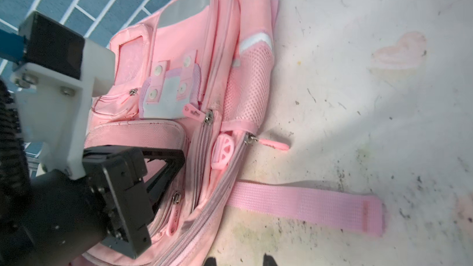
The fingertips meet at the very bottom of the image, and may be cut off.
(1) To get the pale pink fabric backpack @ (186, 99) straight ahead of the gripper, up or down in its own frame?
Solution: Up.
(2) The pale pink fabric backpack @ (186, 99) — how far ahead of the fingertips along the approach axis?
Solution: 15.1cm.
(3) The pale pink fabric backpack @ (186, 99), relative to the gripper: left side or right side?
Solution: Left.
